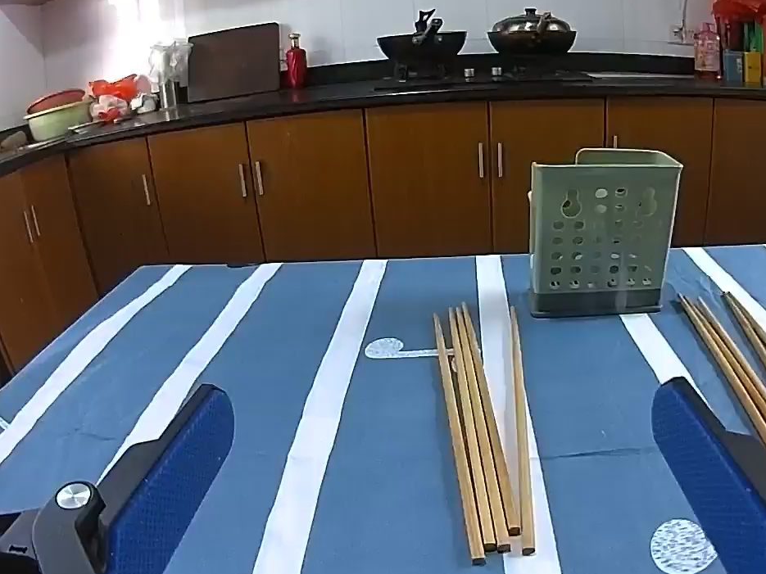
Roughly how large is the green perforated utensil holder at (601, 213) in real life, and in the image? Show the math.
Actual size ≈ 15.3 cm
Opposite edges: (605, 148), (605, 314)
Apparent size = 314 - 148 = 166 px
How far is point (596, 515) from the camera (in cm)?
23.7
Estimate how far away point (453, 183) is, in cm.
155.2
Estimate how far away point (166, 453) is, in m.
0.078
